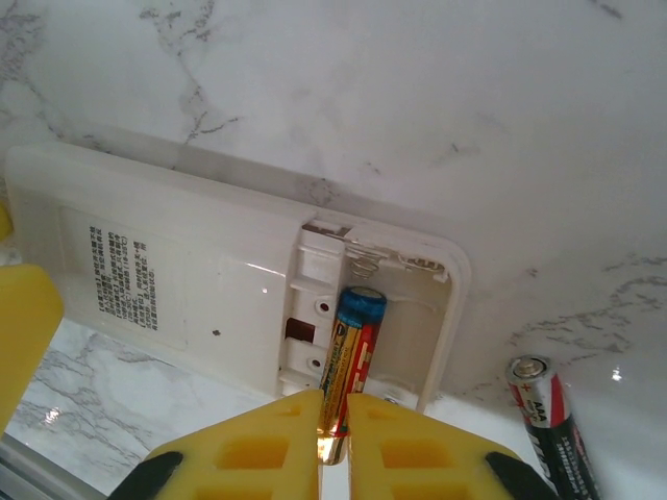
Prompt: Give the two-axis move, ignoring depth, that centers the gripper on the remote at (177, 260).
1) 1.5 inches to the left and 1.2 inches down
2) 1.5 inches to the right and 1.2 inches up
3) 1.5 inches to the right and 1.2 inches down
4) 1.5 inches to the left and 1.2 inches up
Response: 4) 1.5 inches to the left and 1.2 inches up

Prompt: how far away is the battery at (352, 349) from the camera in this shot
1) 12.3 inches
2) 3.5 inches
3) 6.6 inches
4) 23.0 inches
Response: 2) 3.5 inches

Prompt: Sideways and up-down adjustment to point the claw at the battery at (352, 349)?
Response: 0.1 inches to the right and 0.6 inches up

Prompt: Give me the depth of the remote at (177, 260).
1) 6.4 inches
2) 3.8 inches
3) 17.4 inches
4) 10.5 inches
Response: 2) 3.8 inches

